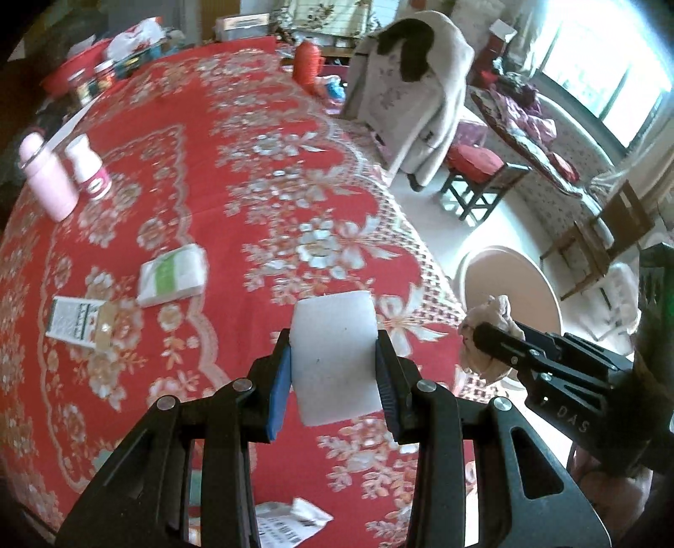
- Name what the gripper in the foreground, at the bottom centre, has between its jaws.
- A white rectangular object
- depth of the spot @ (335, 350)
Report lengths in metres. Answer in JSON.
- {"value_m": 0.106}
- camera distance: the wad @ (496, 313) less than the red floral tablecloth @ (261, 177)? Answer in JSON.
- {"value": true}
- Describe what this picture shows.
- Black grippers are working at a table with a red floral cloth that holds bottles and small packs, in a room with chairs, a sofa and a bright window.
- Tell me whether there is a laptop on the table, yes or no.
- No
